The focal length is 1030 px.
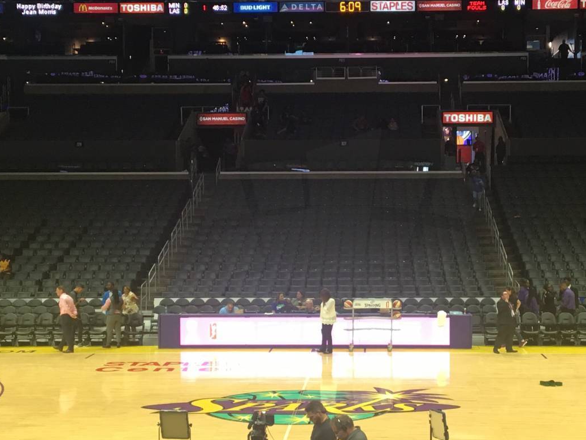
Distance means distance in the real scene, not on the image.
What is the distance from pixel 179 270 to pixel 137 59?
17863 mm

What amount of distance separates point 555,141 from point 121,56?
19005mm

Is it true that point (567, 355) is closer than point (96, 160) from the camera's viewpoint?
Yes

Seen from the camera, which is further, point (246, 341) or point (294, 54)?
point (294, 54)

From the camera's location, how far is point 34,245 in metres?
29.5

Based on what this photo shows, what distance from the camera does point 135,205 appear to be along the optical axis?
1273 inches

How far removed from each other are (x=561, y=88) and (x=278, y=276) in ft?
57.3

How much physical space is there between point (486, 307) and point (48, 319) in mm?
10801

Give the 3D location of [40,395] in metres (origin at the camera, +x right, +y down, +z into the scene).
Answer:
(-4.36, 3.05, 17.99)

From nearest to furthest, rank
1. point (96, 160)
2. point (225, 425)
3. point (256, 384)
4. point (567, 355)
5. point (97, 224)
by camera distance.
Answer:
point (225, 425) < point (256, 384) < point (567, 355) < point (97, 224) < point (96, 160)

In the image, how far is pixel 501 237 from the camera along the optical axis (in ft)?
99.1

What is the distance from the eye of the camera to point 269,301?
25.4 metres

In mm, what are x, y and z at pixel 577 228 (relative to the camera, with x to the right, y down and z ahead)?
(8307, 242, 29536)

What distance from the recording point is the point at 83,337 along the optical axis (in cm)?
2543

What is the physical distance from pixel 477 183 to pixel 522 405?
17716 mm

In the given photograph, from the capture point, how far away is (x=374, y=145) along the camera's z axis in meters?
36.7

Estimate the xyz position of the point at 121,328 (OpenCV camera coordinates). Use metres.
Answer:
(-4.14, 2.63, 25.06)

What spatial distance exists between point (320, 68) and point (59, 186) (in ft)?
42.4

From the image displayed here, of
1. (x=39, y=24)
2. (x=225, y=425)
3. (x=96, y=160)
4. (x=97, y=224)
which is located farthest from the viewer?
(x=39, y=24)

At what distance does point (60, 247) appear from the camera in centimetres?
2930

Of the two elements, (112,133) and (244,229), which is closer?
(244,229)

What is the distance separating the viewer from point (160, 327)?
2487 cm

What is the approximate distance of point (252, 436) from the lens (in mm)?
10346
